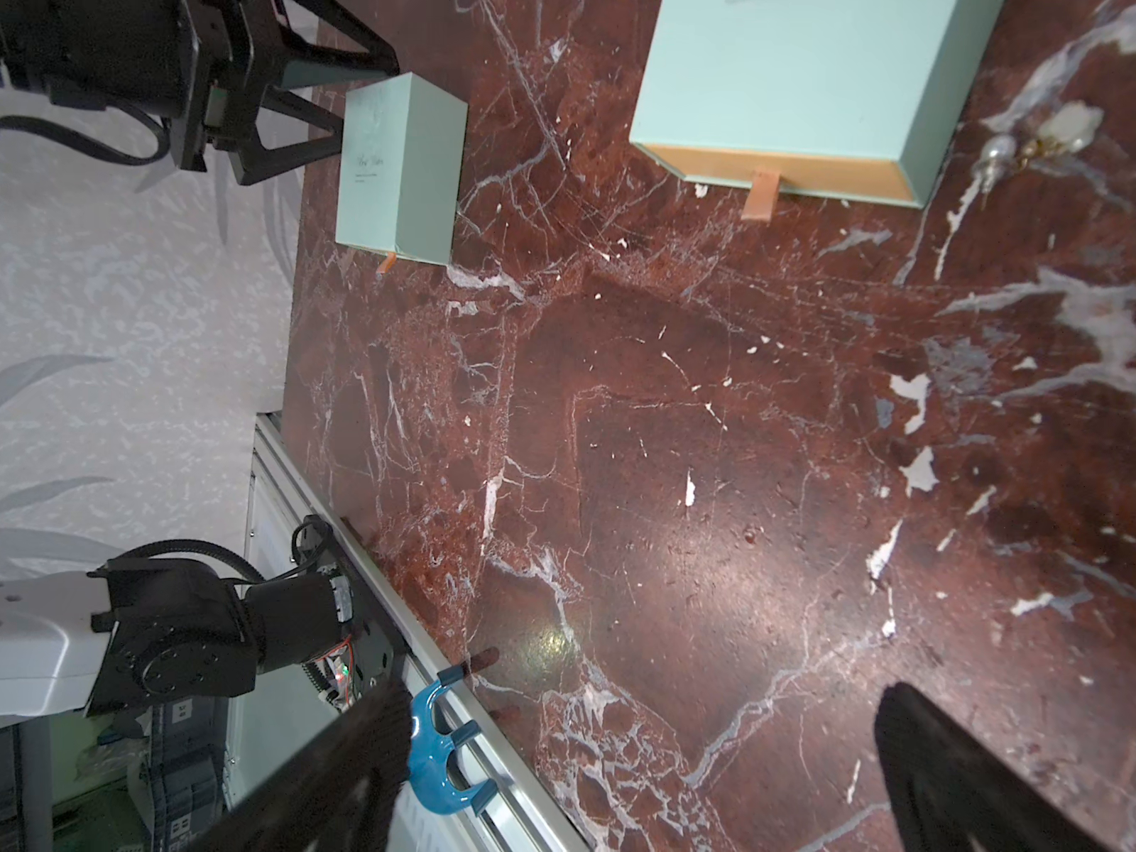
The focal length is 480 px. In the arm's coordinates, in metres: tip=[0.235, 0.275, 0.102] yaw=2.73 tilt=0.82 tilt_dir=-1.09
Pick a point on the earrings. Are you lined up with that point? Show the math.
Earrings: pixel (1002, 150)
Going straight down, the gripper lands at: (812, 587)
Error right in the picture ≈ 0.053 m
Error up in the picture ≈ 0.120 m
Picture right, in the arm's axes = (cos(yaw), sin(yaw)) = (cos(2.73), sin(2.73)) = (-0.916, 0.400)
Picture up, in the arm's axes = (-sin(yaw), cos(yaw)) = (-0.400, -0.916)
Move = error right × picture right + error up × picture up = 0.053 × (-0.916, 0.400) + 0.120 × (-0.400, -0.916) = (-0.097, -0.089) m
Goal = tip + move = (0.235, 0.275) + (-0.097, -0.089) = (0.138, 0.186) m
Length of the move = √((-0.097)² + (-0.089)²) = 0.132 m
Lined up (within 0.02 m)? 0.132 ≥ 0.02, so no
